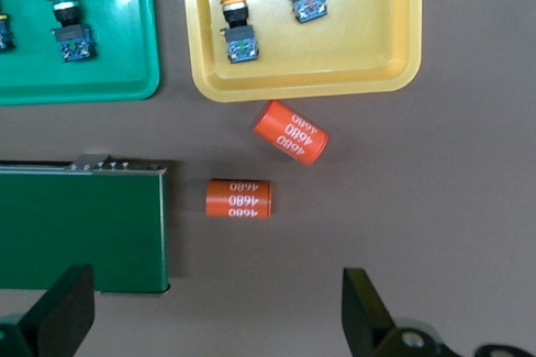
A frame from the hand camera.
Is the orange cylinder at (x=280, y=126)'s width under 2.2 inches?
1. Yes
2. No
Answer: 1.
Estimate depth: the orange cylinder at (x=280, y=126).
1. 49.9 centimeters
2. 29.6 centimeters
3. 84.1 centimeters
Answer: 1.
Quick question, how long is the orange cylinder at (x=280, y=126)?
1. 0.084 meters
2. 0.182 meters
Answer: 1.
